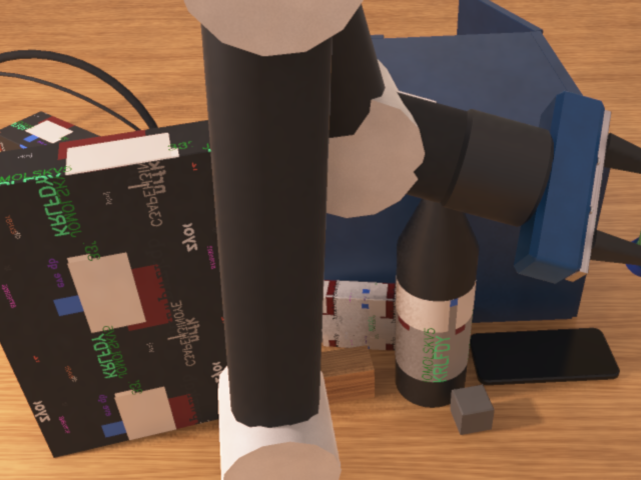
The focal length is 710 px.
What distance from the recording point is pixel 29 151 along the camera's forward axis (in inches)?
22.44

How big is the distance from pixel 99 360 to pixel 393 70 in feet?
1.56

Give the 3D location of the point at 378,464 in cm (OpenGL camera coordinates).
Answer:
(5.6, -21.9, -68.5)

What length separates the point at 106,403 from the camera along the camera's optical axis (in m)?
0.69

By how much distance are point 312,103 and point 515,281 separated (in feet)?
1.72

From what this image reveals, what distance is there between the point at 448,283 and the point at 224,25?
400 millimetres

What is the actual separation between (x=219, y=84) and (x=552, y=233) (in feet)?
0.72

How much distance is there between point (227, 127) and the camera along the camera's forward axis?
0.34 meters

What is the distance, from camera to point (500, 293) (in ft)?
2.63

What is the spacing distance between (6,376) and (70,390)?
18.6 centimetres

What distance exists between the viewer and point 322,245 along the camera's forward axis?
1.293 ft

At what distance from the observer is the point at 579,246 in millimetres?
418

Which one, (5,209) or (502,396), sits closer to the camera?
(5,209)

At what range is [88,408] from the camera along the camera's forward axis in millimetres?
686

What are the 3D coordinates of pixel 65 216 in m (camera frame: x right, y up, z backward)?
(-0.199, 0.018, -0.560)

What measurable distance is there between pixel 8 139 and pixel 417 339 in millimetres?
540

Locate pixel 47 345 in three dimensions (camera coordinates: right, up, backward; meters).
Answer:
(-0.240, -0.093, -0.629)

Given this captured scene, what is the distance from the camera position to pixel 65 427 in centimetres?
69.3

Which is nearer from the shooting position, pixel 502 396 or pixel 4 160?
pixel 4 160

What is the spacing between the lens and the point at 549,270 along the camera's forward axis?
0.42m
